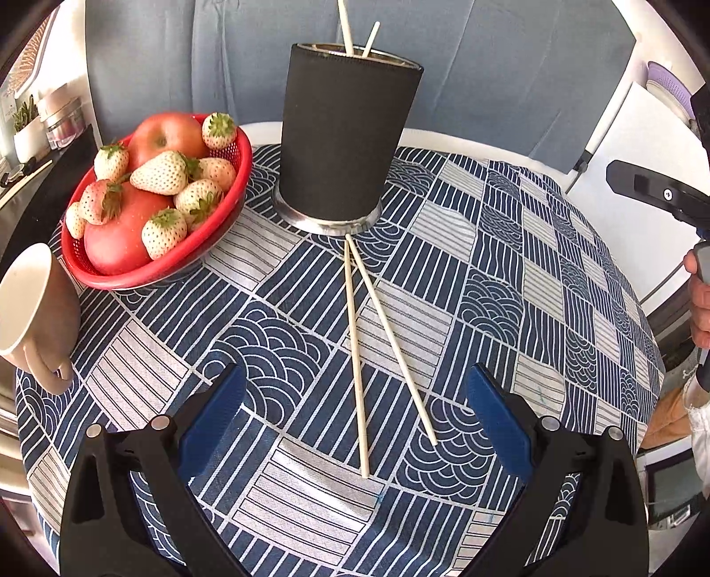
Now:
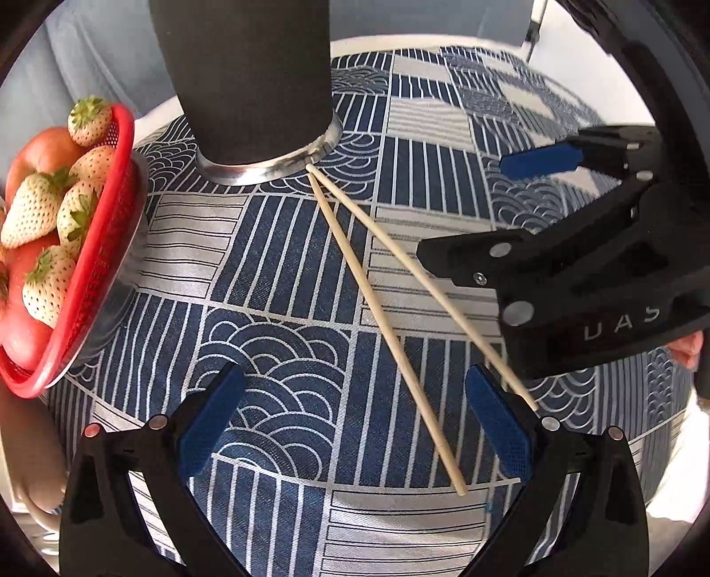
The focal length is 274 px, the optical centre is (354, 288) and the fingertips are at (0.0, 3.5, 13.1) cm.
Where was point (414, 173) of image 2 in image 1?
[414, 266]
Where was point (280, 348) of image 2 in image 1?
[288, 339]
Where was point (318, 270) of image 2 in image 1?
[328, 305]
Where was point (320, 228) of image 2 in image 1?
[339, 279]
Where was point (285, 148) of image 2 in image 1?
[337, 216]
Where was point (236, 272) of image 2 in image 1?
[277, 284]
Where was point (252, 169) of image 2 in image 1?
[310, 220]
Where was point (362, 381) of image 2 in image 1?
[329, 377]
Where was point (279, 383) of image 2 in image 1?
[278, 358]
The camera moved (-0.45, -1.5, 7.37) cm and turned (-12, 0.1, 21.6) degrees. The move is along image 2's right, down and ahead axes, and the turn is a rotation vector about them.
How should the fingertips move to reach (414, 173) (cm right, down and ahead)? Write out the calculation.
Match in image 1: (414, 266)
Lens distortion: too large to triangulate
Depth ~ 16.5 cm
Right of the camera ~ 3.9 cm
Down from the camera ~ -7.5 cm
Offset = (right, down, depth) - fingertips = (3.9, -7.5, 16.5) - (0.0, 3.5, 13.1) = (3.9, -11.0, 3.4) cm
Between the fingers? no
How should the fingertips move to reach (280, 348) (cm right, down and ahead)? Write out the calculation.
Match in image 1: (288, 339)
Lens distortion: small
Without the rotation = (288, 339) rotated by (12, -0.1, -21.6) degrees = (301, 303)
Parallax in y = 303 - 348 = -45 px
Pixels from centre = 303 - 288 = 15 px
Depth = (focal length * move down - pixels from centre * move ahead) / parallax = (274 * (-1.5) - 15 * 7.37) / (-45) = (-411 - 110.55) / (-45) = -521.55 / (-45) = 11.6 cm
Right of the camera ~ -3.3 cm
Down from the camera ~ 2.6 cm
Offset = (right, down, depth) - fingertips = (-3.3, 2.6, 11.6) - (0.0, 3.5, 13.1) = (-3.3, -0.9, -1.5) cm
Between the fingers? maybe
